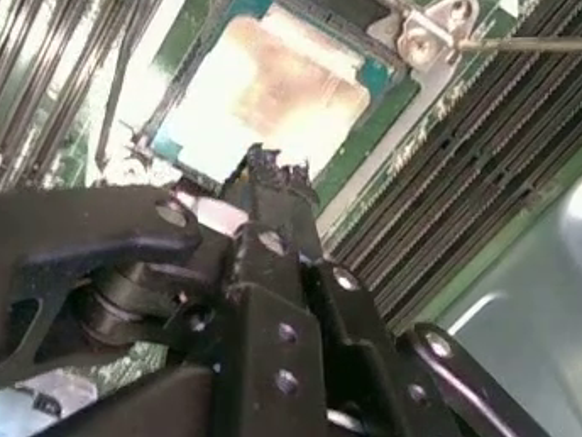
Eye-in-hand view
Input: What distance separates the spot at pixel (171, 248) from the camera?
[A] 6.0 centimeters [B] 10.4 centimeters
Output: B
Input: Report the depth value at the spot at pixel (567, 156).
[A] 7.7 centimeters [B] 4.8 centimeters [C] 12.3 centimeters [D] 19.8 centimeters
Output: D
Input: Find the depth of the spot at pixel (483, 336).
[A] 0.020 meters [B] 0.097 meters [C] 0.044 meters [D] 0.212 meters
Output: D
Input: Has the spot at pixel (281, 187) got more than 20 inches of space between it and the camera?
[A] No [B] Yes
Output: A
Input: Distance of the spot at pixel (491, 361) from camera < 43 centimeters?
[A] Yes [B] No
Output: A
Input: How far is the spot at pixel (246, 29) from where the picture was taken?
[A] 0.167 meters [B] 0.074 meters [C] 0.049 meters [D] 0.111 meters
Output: A
